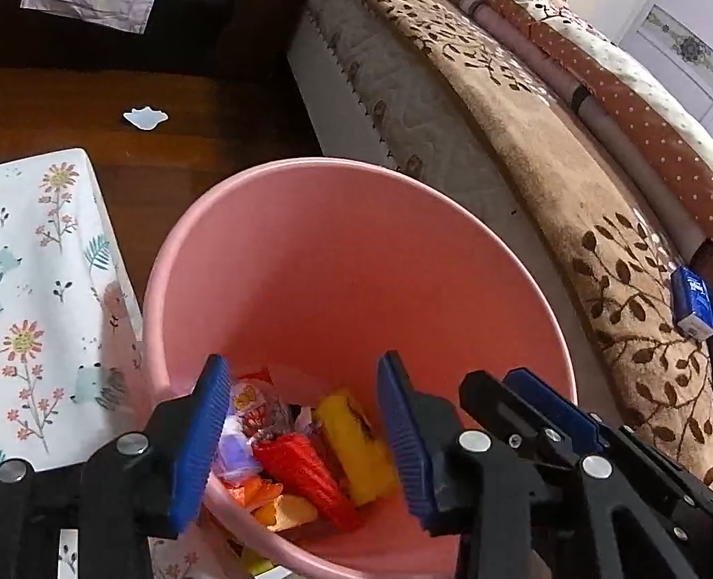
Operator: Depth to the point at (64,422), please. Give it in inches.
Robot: 5.2 in
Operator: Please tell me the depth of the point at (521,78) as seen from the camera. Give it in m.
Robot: 0.613 m
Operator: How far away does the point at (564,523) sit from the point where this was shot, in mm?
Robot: 70 mm
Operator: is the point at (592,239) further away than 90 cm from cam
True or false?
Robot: false
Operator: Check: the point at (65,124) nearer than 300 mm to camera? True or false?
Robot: false
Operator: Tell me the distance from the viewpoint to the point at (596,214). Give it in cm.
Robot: 41.9 cm
